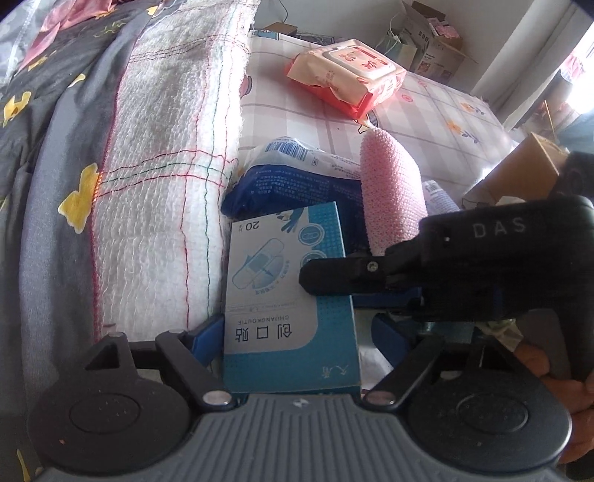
estimated depth of the blue-and-white bandage box = 5.5 inches.
the spot at pixel x=137, y=311 ↔ the spot at pixel x=356, y=276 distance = 4.3 inches.
distance the spot at pixel x=281, y=438 to the spot at pixel x=358, y=415 = 0.7 inches.
pixel of the dark blue packet = x=289, y=185
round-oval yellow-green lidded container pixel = Not in this picture.
